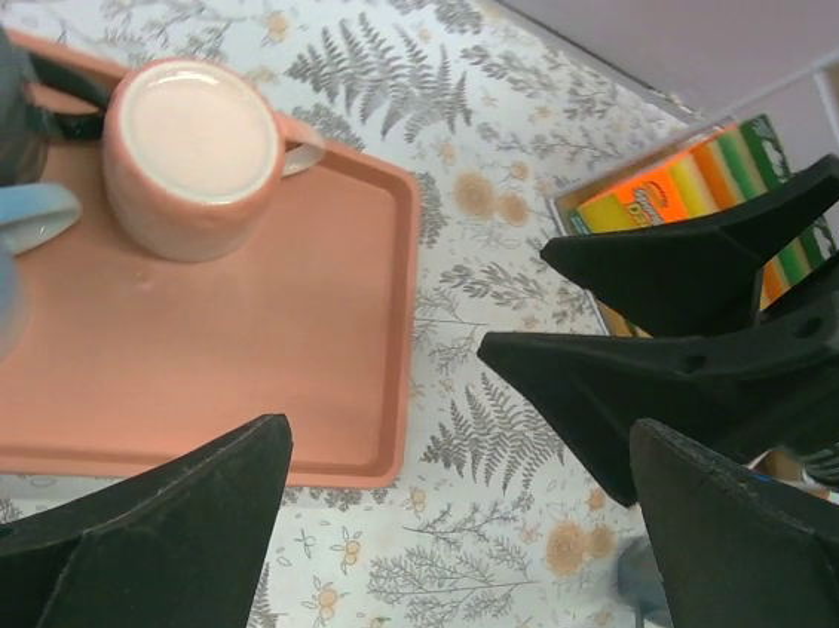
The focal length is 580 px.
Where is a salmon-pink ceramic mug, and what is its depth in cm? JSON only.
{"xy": [196, 156], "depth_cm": 27.9}
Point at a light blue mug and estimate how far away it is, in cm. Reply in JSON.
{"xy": [37, 211], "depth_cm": 26.9}
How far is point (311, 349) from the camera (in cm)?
39.1
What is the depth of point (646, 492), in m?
0.14
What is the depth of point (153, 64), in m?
0.28
